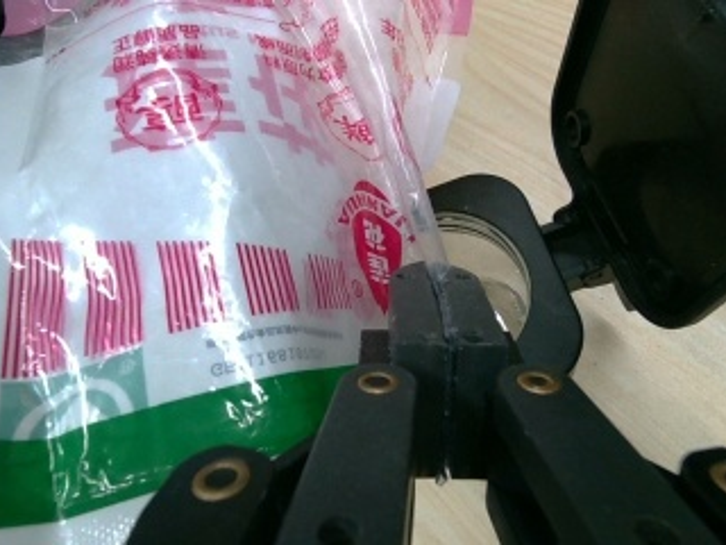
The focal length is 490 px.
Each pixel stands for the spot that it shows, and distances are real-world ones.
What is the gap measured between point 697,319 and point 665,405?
11.0 centimetres

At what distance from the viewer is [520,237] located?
146 millimetres

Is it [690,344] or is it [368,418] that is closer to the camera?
[368,418]

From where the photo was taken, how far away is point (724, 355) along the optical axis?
18.7cm

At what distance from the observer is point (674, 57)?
0.09 m

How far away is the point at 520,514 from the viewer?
6.6 cm

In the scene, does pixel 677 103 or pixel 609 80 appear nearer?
pixel 677 103

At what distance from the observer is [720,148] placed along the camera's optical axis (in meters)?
0.08

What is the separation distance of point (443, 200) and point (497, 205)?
0.02 metres

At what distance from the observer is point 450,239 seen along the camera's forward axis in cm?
16.6

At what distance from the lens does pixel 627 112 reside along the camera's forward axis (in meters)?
0.11

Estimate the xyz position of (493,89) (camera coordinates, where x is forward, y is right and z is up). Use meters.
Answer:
(0.278, 0.075, 0.105)

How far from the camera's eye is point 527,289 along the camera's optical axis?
0.14 metres

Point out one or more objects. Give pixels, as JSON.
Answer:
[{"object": "bag", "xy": [180, 248]}, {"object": "clear jar", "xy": [491, 266]}]

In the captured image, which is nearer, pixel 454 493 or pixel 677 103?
pixel 677 103

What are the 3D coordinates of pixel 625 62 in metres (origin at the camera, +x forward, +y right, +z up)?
(0.106, 0.058, 0.046)

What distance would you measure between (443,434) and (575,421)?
0.077ft

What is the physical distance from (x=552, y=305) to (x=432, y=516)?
0.365ft
